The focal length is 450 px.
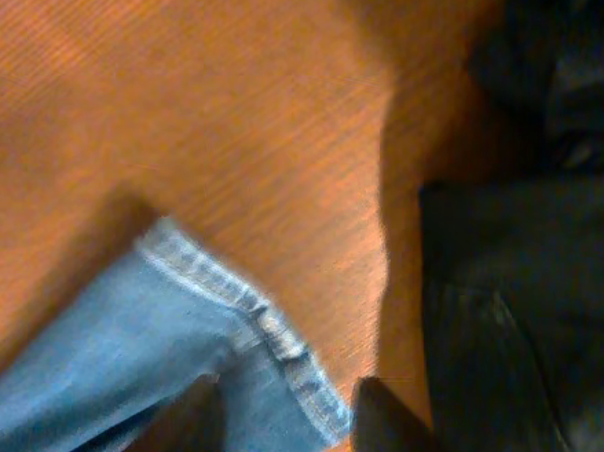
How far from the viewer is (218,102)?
18.6 cm

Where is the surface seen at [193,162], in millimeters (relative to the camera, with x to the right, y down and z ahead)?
(-46, -27, 189)

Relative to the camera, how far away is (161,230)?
0.190 metres

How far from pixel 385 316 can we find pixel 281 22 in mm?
140

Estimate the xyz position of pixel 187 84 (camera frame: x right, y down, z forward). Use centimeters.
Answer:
(-4.7, -5.8, 18.3)

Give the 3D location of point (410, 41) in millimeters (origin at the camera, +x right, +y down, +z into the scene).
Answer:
(47, -79, 194)

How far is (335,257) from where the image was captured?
0.207m

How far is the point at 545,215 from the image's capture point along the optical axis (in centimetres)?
16.7

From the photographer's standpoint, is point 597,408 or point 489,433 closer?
point 597,408

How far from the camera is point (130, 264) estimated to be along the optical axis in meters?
0.190

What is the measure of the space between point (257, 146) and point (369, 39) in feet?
0.215

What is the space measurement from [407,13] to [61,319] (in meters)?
0.200

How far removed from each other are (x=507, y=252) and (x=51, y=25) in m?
0.196

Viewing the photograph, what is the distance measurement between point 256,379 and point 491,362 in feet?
0.342

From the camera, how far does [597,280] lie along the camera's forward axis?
162 mm

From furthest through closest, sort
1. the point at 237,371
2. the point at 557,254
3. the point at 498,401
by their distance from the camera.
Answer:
the point at 237,371, the point at 498,401, the point at 557,254

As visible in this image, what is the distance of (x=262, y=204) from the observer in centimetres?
19.7

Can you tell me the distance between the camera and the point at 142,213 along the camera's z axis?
0.189 metres

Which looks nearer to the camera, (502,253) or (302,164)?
(502,253)

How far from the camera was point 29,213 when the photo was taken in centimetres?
18.2

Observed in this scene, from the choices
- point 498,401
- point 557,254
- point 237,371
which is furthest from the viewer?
point 237,371

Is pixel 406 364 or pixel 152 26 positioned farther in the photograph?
pixel 406 364

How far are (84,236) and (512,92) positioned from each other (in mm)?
190
